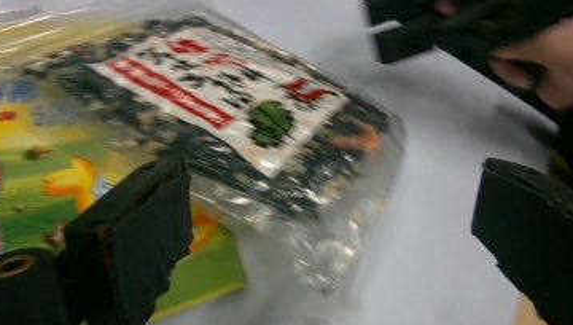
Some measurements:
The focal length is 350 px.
Need depth of the spot at pixel [300, 276] from the camera. Give it in cm.

roughly 17.8 centimeters

How far is the spot at pixel [91, 314] to the spot at pixel [344, 93]? Give it in cm.

roughly 19.1 centimeters

What distance is the spot at pixel [344, 93] from the camera at? Give it in cm.

roughly 22.6 centimeters

I'd like the distance from the camera to the spot at pixel [26, 153]. Give it in cm.

roughly 15.8 centimeters

